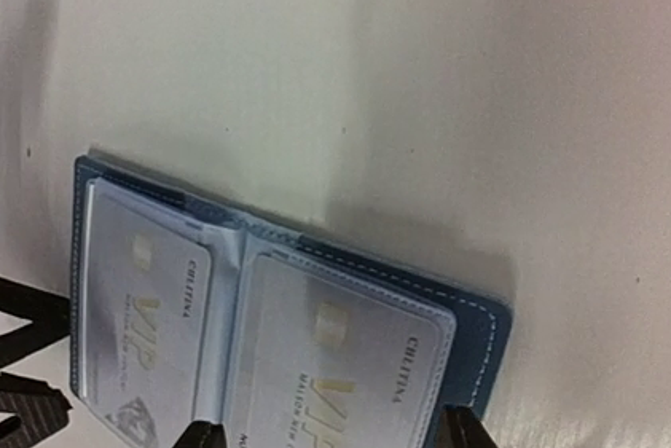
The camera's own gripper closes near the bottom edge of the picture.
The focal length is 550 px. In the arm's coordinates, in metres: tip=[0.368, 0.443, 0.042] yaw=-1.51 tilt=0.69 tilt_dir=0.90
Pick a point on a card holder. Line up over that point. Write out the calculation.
Card holder: at (329, 353)
Where the gripper would land: (391, 384)
Gap right in the image: about -0.018 m
Gap up in the image: about 0.005 m
Image right, in the arm's axes = (cos(yaw), sin(yaw)) = (cos(-1.51), sin(-1.51)) = (0.061, -0.998)
Image up, in the arm's axes = (-sin(yaw), cos(yaw)) = (0.998, 0.061)
Move = gap right * image right + gap up * image up = -0.018 * (0.061, -0.998) + 0.005 * (0.998, 0.061) = (0.004, 0.018) m
Goal = tip + move = (0.368, 0.443) + (0.004, 0.018) = (0.372, 0.461) m
Length of the move = sqrt(0.004^2 + 0.018^2) = 0.018 m
Lined up already (within 0.02 m)? 0.018 < 0.02, so yes
